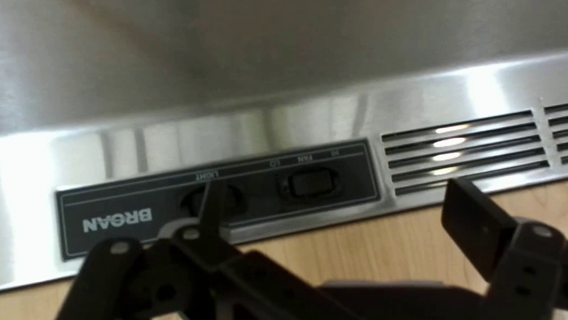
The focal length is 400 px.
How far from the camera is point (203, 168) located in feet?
0.60

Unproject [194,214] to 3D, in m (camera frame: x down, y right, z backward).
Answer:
(0.025, -0.041, -0.180)

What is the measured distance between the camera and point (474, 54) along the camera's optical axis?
7.84 inches

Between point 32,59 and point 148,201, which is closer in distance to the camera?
point 32,59

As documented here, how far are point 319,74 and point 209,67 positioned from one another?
0.05 metres

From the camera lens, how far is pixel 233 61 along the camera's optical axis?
0.539ft

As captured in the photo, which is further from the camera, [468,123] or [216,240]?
[468,123]

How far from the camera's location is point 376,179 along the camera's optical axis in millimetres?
194

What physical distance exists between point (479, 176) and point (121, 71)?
0.17m

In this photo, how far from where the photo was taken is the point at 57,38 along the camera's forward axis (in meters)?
0.13

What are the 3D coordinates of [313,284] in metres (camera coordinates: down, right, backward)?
(0.057, 0.013, -0.186)

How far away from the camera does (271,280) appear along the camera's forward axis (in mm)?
88

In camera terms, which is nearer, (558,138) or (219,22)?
(219,22)

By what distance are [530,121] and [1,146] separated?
0.831 ft

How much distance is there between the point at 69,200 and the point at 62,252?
2.3 centimetres

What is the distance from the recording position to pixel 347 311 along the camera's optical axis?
0.08 meters

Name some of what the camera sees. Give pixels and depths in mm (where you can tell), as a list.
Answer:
- black panel [113, 198]: 177 mm
- light switch [194, 198]
- fan switch [312, 182]: 188 mm

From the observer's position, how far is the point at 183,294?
0.377 ft
